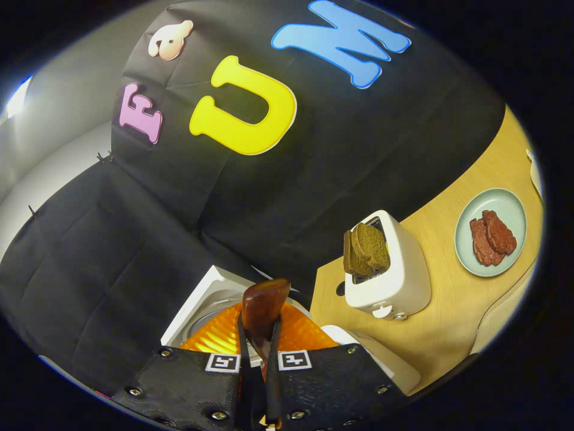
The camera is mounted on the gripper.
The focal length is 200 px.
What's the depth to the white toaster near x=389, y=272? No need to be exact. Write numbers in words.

Twenty-six centimetres.

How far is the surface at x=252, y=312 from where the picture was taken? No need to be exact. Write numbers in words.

Nine centimetres.

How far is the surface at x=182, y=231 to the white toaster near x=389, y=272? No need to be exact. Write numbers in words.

Seventy-one centimetres.

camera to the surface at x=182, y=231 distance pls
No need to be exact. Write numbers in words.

Sixty-eight centimetres.

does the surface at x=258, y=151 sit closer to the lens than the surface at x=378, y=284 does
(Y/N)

N.

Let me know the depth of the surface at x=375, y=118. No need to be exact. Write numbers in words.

Thirty-eight centimetres.

